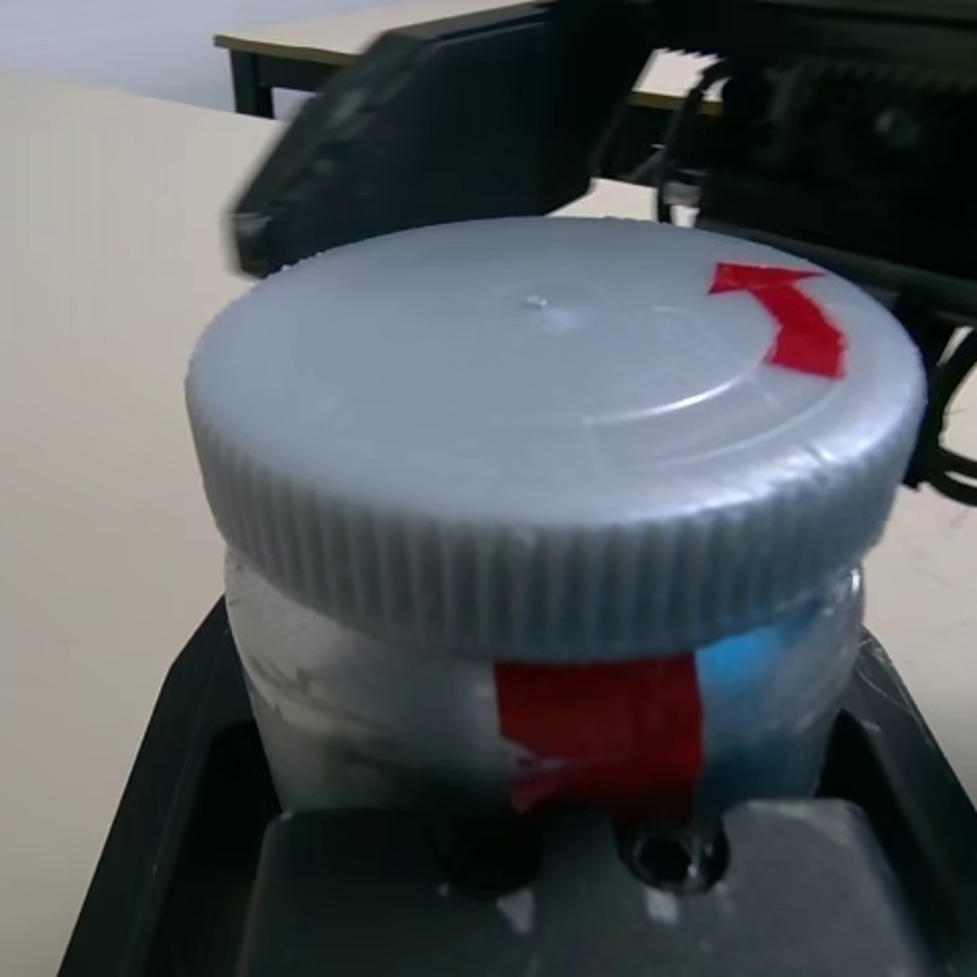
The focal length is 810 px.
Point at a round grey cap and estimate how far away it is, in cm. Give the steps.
Position in the image: (538, 438)
Opposite edges: (196, 439), (912, 439)
Size in pixels = 912 - 196 = 716 px
Physical size ≈ 5.6 cm
Depth = focal length * physical size / size in pixels = 810 * 5.6 / 716 = 6.3 cm
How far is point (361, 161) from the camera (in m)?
0.105
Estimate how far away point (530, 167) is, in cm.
12.8
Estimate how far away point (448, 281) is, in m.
0.079
